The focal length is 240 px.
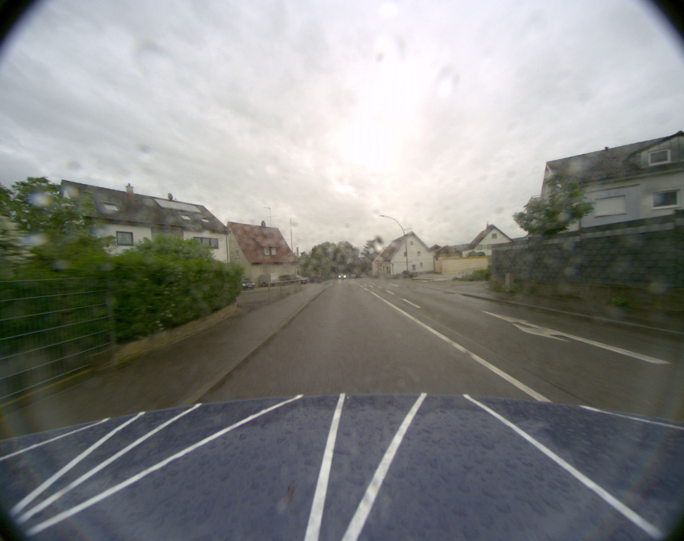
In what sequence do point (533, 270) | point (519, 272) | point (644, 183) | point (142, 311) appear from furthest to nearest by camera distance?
point (644, 183) > point (519, 272) > point (533, 270) > point (142, 311)

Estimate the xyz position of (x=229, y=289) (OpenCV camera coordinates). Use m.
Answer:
(-3.66, 0.52, 7.72)

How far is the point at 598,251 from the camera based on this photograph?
27.3 ft

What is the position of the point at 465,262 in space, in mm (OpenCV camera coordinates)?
(17999, -1554, 35297)

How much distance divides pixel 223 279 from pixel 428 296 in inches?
473

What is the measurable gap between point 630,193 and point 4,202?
33681 millimetres

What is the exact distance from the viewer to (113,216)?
21.3 meters

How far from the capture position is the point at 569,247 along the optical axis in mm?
9308

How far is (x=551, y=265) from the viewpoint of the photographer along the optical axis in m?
10.2

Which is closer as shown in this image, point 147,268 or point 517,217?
point 147,268

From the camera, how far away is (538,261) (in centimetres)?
1087

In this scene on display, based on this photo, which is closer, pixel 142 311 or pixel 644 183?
pixel 142 311

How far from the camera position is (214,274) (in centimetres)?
652

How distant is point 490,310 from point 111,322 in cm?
1123

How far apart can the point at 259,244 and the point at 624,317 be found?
117 ft

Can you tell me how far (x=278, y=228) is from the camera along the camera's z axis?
42503 mm

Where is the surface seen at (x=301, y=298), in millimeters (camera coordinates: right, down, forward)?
(-2494, 1517, 14431)

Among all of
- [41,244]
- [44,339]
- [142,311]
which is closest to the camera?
[44,339]

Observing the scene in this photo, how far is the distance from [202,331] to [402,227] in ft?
107

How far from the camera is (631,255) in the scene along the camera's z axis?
7.30 m

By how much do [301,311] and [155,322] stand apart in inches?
221

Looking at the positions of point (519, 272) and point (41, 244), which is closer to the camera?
point (41, 244)

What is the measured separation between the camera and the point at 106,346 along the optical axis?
3624 mm
